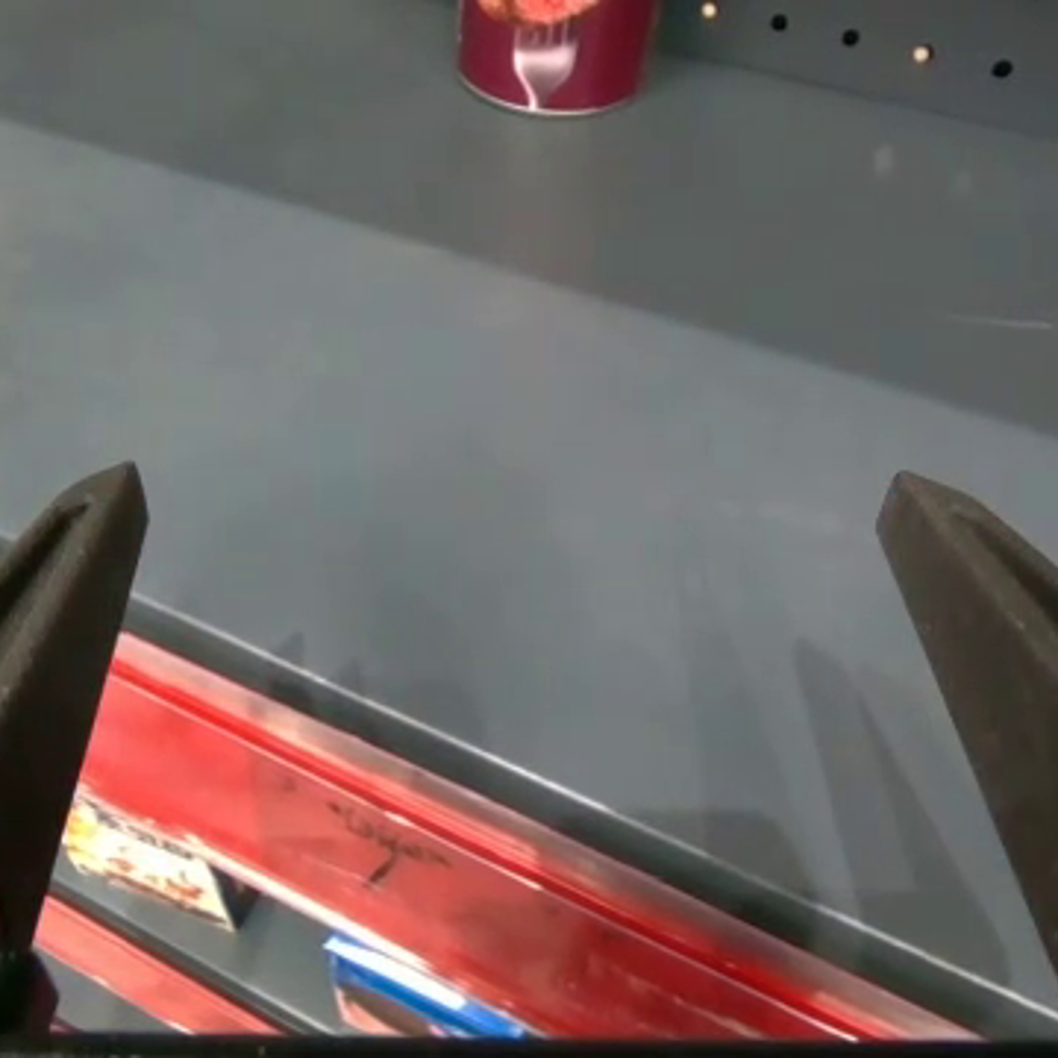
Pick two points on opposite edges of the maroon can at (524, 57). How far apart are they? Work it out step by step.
True size ≈ 6.3 cm
Opposite edges: (459, 57), (645, 57)
Size in pixels = 645 - 459 = 186 px
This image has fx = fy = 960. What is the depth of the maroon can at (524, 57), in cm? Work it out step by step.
Distance from the camera = focal length · true size / size in pixels = 960 · 6.3 / 186 = 32.5 cm
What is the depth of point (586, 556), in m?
0.207
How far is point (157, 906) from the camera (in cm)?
54.3
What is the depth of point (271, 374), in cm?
24.2
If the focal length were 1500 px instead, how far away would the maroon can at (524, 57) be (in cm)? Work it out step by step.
Distance from the camera = focal length · true size / size in pixels = 1500 · 6.3 / 186 = 50.8 cm
